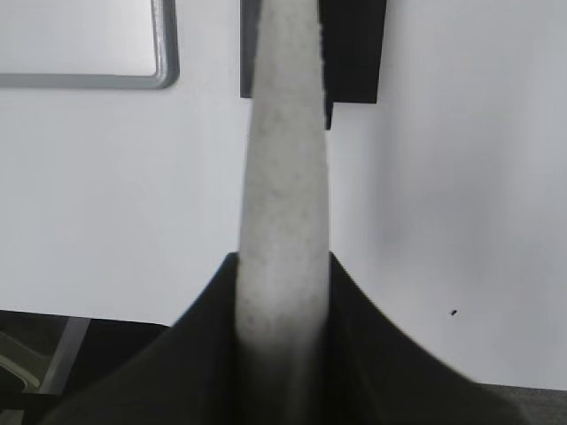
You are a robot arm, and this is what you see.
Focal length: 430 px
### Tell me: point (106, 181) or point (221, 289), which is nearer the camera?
point (221, 289)

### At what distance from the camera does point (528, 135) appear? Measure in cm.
24.9

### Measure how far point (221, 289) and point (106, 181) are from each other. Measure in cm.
20.5

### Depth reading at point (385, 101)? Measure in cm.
24.8

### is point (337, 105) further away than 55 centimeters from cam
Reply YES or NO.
NO

